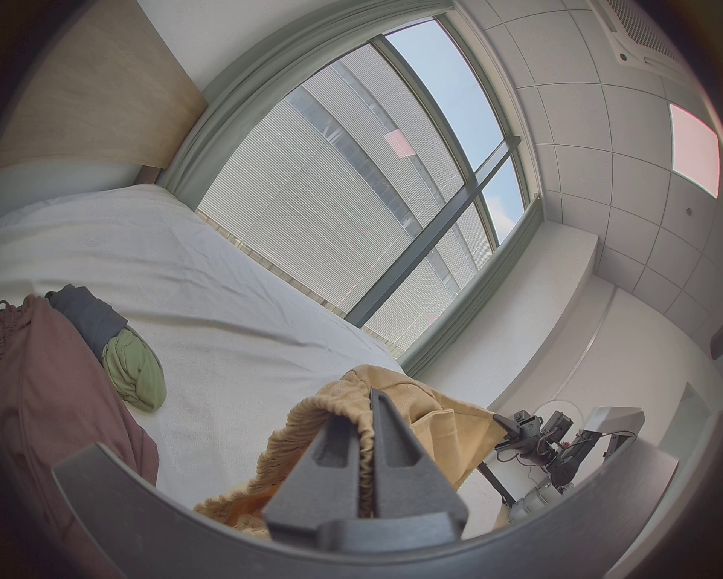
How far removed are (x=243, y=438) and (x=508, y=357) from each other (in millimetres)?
2164

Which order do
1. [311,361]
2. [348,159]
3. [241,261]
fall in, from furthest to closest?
1. [348,159]
2. [241,261]
3. [311,361]

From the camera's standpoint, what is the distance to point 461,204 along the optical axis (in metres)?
1.456

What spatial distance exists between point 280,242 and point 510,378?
225.8 centimetres

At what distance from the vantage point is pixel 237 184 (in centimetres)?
90.8

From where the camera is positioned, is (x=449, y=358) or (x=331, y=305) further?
(x=449, y=358)

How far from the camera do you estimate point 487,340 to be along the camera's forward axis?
71.08 inches

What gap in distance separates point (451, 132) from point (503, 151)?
760 mm

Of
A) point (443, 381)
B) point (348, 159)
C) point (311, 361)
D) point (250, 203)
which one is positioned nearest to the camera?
point (311, 361)

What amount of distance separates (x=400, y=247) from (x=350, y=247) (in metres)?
0.439

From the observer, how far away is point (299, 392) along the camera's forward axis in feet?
1.578

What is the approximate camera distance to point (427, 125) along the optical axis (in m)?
1.179

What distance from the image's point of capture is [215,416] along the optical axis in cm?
25.7

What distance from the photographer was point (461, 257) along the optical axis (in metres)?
1.775

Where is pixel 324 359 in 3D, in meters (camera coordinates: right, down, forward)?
(-0.144, 0.273, 0.731)

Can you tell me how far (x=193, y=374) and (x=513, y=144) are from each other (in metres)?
2.743

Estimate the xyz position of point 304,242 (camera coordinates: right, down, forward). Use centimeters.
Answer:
(-36.9, -31.1, 123.2)

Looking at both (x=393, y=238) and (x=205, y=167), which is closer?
(x=205, y=167)

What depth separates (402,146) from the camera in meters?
1.186

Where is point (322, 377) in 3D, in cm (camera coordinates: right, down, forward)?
(-13.1, 29.7, 61.9)

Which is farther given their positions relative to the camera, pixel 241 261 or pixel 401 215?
pixel 401 215

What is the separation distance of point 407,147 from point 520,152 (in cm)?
163.0

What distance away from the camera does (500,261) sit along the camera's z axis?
1813 millimetres
